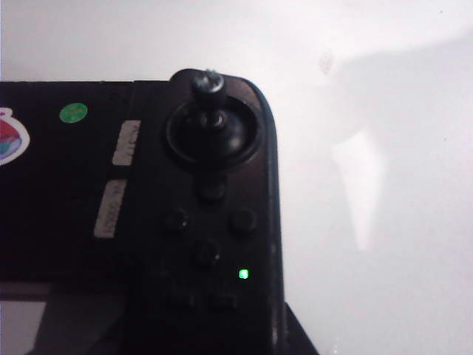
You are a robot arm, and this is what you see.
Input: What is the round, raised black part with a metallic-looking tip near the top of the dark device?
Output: A joystick, or thumbstick
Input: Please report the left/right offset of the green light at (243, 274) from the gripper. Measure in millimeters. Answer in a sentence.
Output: That's 10 millimeters right.
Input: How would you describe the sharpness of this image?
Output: Somewhat soft and grainy
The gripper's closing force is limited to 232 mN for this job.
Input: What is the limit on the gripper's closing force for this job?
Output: 232 mN
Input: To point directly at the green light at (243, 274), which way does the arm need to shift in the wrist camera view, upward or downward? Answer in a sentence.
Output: Shift up.
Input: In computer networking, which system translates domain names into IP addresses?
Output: The Domain Name System (DNS)
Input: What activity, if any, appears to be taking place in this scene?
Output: No clear task is under way; a dark device is simply in view against a pale surface.
